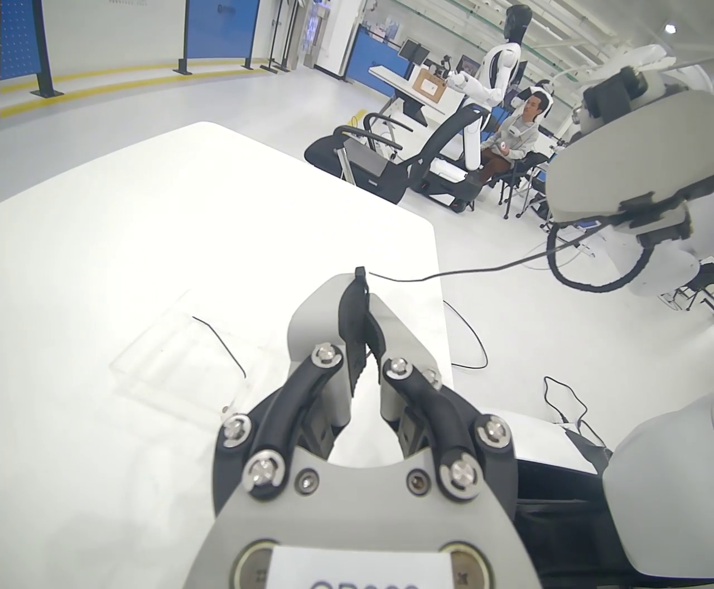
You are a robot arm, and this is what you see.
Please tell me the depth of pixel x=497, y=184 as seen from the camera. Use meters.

roughly 3.762 m

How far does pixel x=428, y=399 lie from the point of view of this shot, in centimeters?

roughly 7.7 cm

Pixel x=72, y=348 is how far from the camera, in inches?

roughly 8.4 in

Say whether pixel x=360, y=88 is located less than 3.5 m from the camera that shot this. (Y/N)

N

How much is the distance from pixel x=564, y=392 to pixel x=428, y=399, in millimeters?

roughly 1849 mm

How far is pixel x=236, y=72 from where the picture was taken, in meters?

roughly 3.036 m

